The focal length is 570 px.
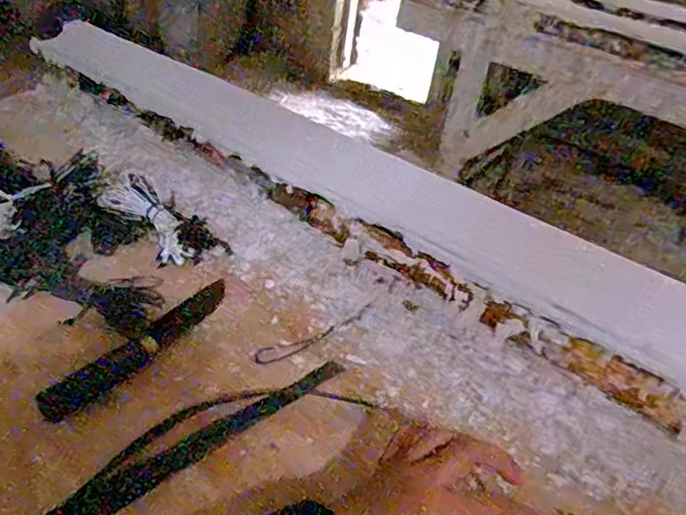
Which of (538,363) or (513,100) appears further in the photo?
(513,100)

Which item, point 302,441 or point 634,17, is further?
point 634,17

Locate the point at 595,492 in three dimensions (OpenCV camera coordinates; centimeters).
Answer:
(18.5, 17.7, 46.2)

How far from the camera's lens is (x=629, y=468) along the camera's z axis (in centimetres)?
48.3

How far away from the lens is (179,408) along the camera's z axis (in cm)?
45.1

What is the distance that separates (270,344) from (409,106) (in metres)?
2.171

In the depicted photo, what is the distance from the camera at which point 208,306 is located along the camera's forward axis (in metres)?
0.546

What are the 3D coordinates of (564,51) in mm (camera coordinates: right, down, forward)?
(468, -448, 1330)

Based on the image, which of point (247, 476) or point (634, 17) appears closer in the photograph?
point (247, 476)

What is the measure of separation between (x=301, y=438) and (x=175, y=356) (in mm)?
133

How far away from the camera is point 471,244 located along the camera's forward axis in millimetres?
673

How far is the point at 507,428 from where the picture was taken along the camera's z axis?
497mm

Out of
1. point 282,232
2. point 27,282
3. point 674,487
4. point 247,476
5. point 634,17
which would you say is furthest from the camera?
point 634,17

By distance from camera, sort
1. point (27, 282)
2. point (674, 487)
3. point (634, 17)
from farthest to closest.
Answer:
point (634, 17), point (27, 282), point (674, 487)

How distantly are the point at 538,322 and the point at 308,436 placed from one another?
236 millimetres

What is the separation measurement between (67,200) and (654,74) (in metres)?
1.170

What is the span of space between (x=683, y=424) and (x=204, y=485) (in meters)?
0.378

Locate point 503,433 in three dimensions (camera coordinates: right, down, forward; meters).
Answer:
(0.127, 0.146, 0.493)

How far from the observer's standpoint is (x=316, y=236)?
0.659 meters

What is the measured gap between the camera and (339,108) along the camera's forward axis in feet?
8.590

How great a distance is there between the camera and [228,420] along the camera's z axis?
454 millimetres

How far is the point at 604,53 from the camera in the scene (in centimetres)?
128.6

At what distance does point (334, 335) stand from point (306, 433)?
11.0 centimetres
